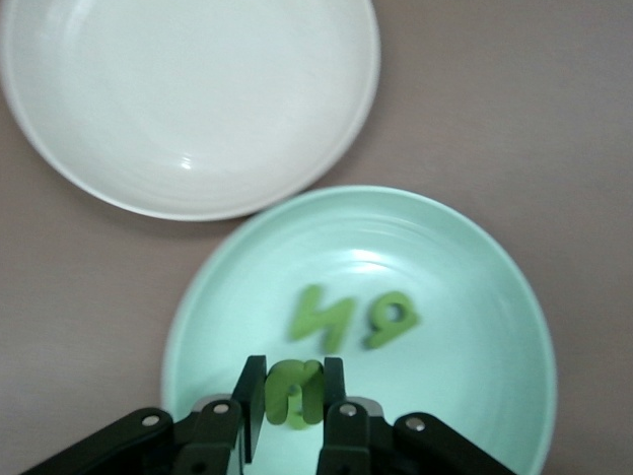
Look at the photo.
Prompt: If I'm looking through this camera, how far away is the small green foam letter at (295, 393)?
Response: About 0.153 m from the camera.

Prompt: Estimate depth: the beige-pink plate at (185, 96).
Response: Approximately 0.230 m.

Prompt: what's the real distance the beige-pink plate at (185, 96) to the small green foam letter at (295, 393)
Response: Just about 0.176 m.

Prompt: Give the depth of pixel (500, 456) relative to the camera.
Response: Somewhere near 0.207 m.

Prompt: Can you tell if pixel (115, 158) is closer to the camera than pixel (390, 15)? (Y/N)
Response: Y

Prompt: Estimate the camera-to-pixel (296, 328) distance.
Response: Approximately 0.214 m.

